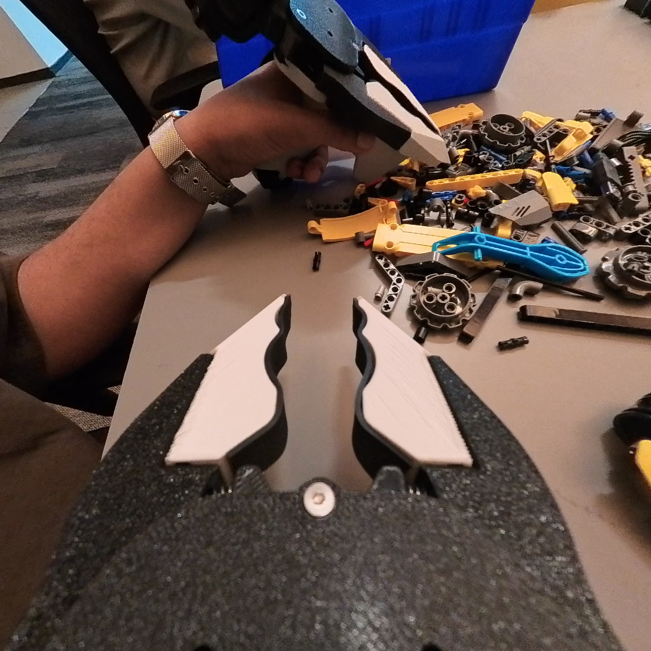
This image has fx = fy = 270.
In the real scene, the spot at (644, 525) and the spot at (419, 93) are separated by 38.0 centimeters, point to point.
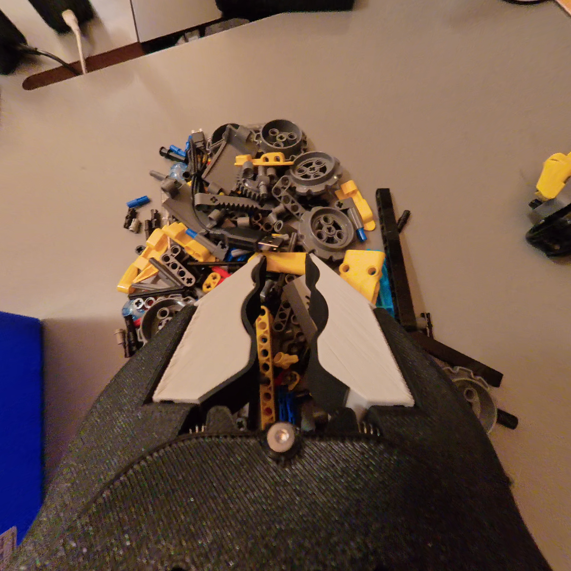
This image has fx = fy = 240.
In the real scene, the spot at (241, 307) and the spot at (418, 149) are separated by 18.4 centimeters, point to point.
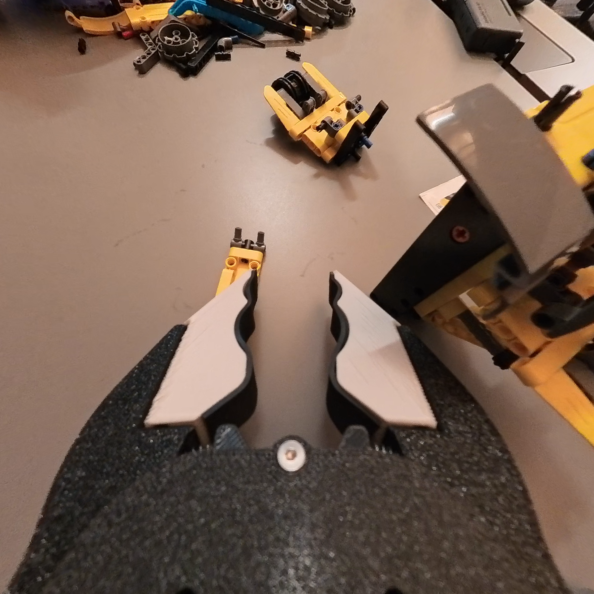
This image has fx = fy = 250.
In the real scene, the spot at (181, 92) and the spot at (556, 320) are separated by 31.9 centimeters, point to point.
